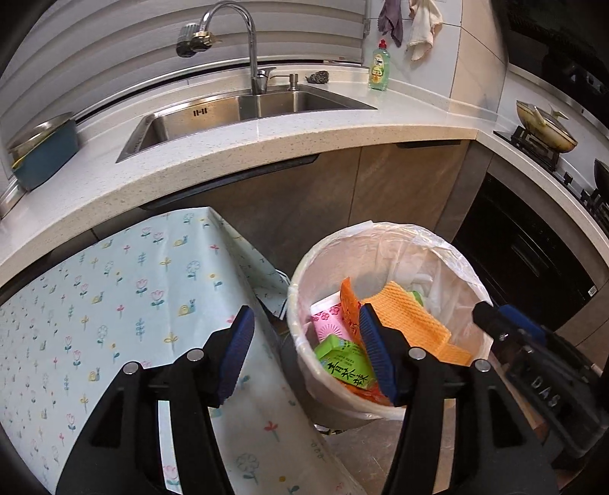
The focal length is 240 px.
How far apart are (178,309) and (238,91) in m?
0.75

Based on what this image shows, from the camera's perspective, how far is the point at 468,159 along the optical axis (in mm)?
637

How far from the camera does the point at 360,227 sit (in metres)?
0.31

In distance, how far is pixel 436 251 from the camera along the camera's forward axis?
294 millimetres

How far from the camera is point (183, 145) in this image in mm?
311

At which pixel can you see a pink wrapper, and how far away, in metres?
(329,322), 0.314 metres

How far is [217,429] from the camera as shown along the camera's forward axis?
0.13 metres

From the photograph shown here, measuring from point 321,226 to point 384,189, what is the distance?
0.614 feet

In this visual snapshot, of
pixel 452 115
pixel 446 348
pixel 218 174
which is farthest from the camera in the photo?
pixel 452 115

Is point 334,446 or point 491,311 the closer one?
point 491,311

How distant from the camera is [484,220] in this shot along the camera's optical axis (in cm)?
66.6

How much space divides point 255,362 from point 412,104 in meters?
0.82

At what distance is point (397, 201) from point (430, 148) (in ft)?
0.59

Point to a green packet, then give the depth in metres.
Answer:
[345,367], 0.270 metres

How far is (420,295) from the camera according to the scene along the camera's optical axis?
1.118 feet

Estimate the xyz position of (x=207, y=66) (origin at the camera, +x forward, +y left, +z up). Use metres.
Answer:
(0.607, 0.349, 0.651)

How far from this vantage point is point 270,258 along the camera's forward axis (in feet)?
1.70

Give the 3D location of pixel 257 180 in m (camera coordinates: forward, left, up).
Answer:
(0.368, 0.077, 0.110)

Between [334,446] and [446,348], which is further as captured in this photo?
[334,446]

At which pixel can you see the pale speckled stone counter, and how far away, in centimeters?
(266, 152), 32.6 centimeters
